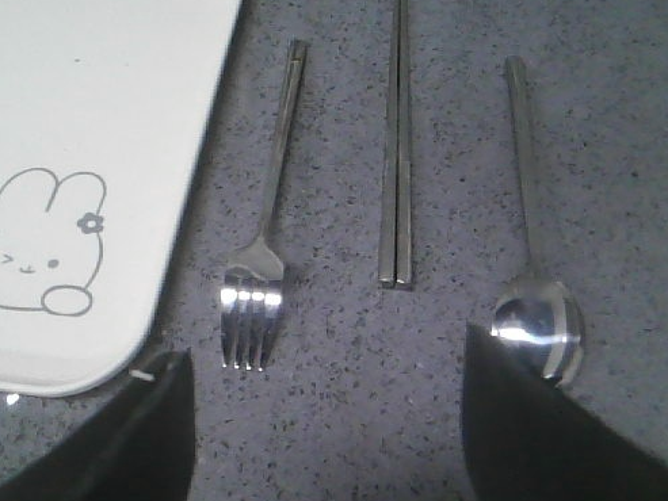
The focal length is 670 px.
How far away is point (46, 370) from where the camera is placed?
26.1 cm

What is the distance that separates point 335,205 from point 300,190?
1.8 cm

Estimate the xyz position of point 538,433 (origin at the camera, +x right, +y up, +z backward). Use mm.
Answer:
(25, -23, -85)

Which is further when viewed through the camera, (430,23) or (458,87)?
(430,23)

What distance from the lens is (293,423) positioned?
258 mm

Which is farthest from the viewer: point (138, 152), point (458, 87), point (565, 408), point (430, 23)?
point (430, 23)

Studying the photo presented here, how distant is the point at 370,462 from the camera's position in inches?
9.91

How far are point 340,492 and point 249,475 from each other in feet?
0.109

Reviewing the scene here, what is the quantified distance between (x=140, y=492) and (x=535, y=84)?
317 millimetres

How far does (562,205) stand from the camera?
312mm

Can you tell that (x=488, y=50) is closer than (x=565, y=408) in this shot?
No

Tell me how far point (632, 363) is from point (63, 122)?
10.99 inches

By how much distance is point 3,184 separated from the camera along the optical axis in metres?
0.304

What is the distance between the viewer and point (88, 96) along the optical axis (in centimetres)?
33.3

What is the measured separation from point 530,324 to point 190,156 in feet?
0.556

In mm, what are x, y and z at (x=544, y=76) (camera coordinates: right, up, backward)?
(111, 92, -354)

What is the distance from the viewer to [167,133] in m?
0.324

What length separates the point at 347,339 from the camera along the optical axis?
27.5 cm

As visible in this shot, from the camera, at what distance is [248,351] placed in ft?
0.886

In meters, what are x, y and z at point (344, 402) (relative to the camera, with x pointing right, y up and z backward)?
(0.004, -0.059, -0.262)

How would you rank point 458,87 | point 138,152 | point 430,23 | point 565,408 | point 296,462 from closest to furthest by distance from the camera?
point 565,408 → point 296,462 → point 138,152 → point 458,87 → point 430,23

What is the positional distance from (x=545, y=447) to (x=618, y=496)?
0.041 feet

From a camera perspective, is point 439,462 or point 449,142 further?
point 449,142
